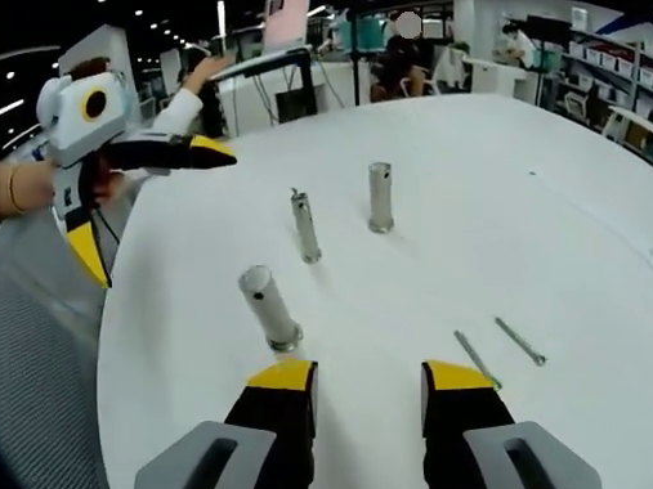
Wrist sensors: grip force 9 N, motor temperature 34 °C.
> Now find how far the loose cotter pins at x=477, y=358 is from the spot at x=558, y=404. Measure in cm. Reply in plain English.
Around 7.2 cm, point to point.
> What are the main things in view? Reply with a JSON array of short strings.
["white table", "metal cylindrical pins", "thin metal pins", "grippers with yellow tips", "people", "shelves", "ceiling lights"]
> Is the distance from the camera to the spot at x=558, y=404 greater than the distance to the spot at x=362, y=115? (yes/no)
No
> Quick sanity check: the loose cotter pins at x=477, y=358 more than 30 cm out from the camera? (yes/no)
No
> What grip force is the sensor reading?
The grip force reading is 9 N.
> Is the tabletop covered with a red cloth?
No, the tabletop is bare and white.
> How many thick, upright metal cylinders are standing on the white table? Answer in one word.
Three
